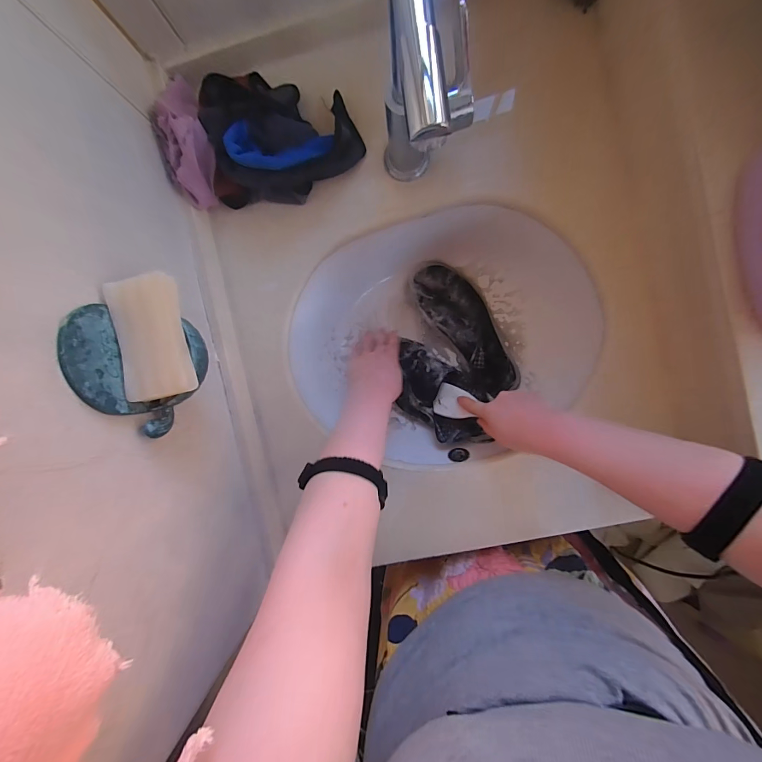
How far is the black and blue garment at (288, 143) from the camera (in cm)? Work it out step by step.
Edge pixels: (208, 139), (363, 140)
True size ~ 18.2 cm
Size in pixels = sqrt((363 - 208)**2 + (140 - 139)**2) = 155 px
Focal length ~ 370 px
Depth = focal length * true size / size in pixels = 370 * 18.2 / 155 = 43.4 cm
